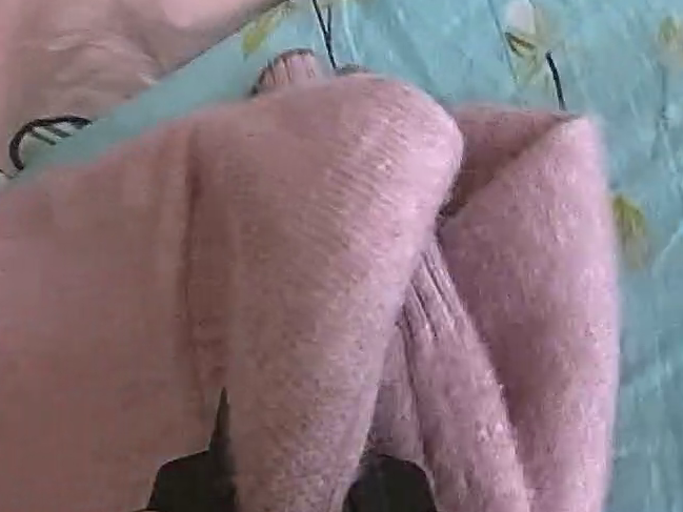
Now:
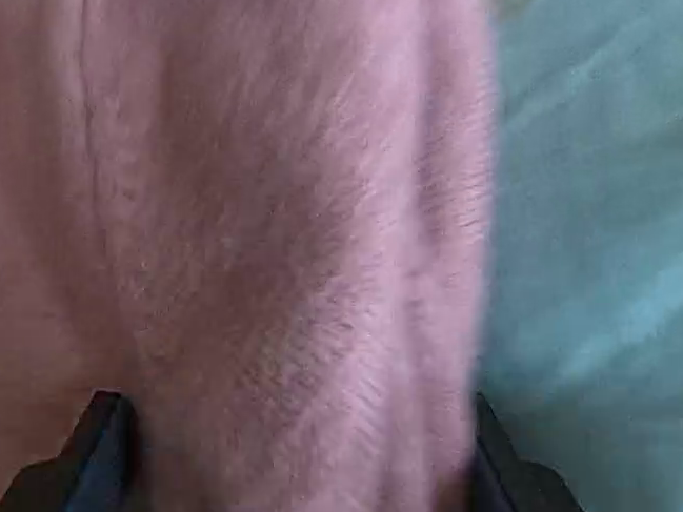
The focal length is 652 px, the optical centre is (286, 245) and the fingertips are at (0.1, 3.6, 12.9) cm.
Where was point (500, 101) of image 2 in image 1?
[617, 367]
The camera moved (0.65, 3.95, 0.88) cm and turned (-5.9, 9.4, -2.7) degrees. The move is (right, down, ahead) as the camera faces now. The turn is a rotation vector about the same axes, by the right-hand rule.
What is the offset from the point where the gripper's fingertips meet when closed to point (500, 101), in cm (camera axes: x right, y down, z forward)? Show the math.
Match in image 1: (617, 367)
Lens distortion: too large to triangulate
Depth by eye ≈ 11.2 cm
Right of the camera ≈ 3.9 cm
Down from the camera ≈ -2.6 cm
From the fingertips = (right, down, depth) - fingertips = (3.9, -2.6, 11.2) - (0.1, 3.6, 12.9) = (3.8, -6.2, -1.7) cm
Would the fingertips close on that exact spot? no
